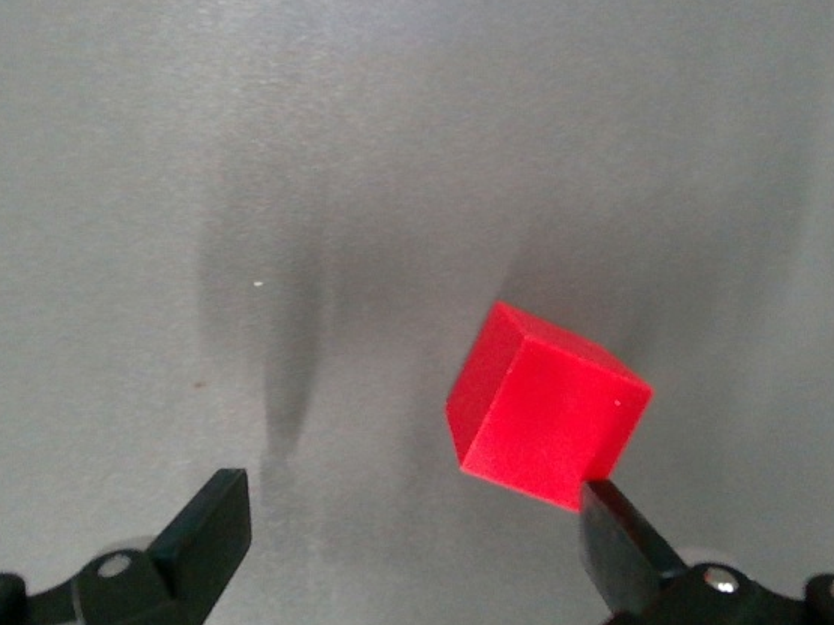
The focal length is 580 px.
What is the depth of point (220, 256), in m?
0.155
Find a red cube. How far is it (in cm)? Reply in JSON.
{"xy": [546, 409], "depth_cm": 13.3}
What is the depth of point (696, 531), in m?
0.179
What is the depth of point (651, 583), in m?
0.101
